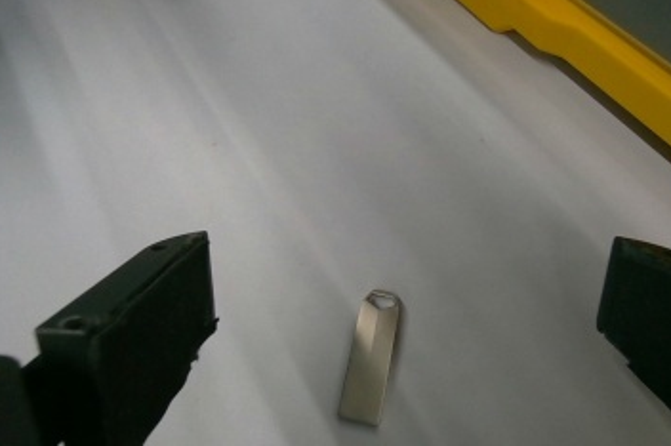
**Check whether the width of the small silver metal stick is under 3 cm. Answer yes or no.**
yes

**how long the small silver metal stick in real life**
3.9 cm or so.

